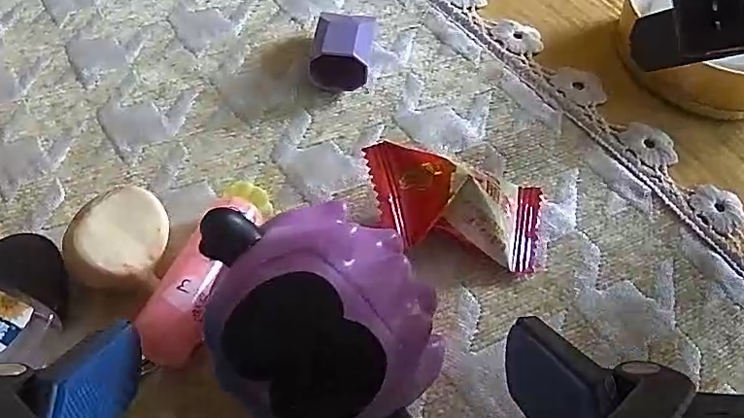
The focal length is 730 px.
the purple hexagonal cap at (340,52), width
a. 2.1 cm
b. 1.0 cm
a. 2.1 cm
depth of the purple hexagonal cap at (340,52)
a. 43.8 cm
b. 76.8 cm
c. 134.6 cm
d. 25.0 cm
d. 25.0 cm
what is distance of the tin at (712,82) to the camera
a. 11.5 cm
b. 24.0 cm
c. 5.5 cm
b. 24.0 cm
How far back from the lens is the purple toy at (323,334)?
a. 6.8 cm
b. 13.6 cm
b. 13.6 cm
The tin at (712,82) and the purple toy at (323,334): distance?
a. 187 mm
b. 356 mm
a. 187 mm
